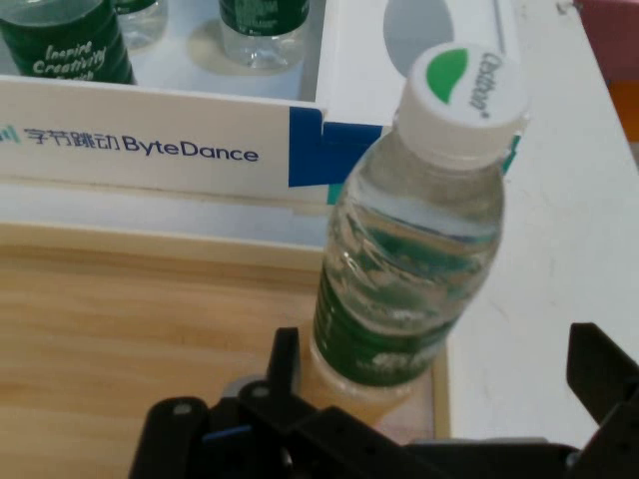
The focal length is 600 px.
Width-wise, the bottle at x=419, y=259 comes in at 56 millimetres.
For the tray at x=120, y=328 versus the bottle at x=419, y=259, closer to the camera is the bottle.
